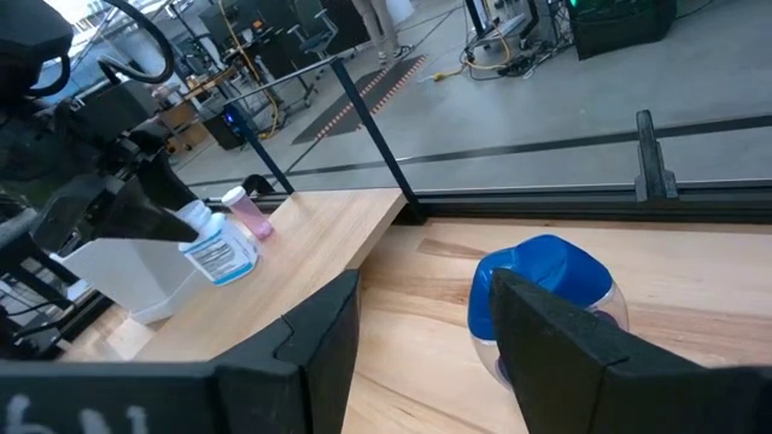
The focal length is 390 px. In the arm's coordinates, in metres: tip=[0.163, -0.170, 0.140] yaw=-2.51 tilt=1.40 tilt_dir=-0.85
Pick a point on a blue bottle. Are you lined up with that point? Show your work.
Blue bottle: at (545, 258)
Going straight down, the gripper lands: below the image
Gap right in the image ≈ 0.035 m
Gap up in the image ≈ 0.055 m
Image right, in the arm's axes = (cos(yaw), sin(yaw)) = (cos(-2.51), sin(-2.51)) = (-0.807, -0.590)
Image up, in the arm's axes = (-sin(yaw), cos(yaw)) = (0.590, -0.807)
Move = gap right × image right + gap up × image up = 0.035 × (-0.807, -0.590) + 0.055 × (0.590, -0.807) = (0.004, -0.065) m
New position = tip + move = (0.163, -0.170) + (0.004, -0.065) = (0.167, -0.235) m
Length of the move = √(0.004² + (-0.065)²) = 0.065 m
Lined up (within 0.02 m)? 0.065 ≥ 0.02, so no
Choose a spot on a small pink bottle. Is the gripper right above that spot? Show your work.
Small pink bottle: at (237, 200)
Going straight down, the gripper lands: below the image
Gap right in the image ≈ -0.218 m
Gap up in the image ≈ 0.287 m
Image right, in the arm's axes = (cos(yaw), sin(yaw)) = (cos(-2.51), sin(-2.51)) = (-0.807, -0.590)
Image up, in the arm's axes = (-sin(yaw), cos(yaw)) = (0.590, -0.807)
Move = gap right × image right + gap up × image up = -0.218 × (-0.807, -0.590) + 0.287 × (0.590, -0.807) = (0.345, -0.103) m
New position = tip + move = (0.163, -0.170) + (0.345, -0.103) = (0.508, -0.273) m
Length of the move = √(0.345² + (-0.103)²) = 0.360 m
Lined up (within 0.02 m)? 0.360 ≥ 0.02, so no
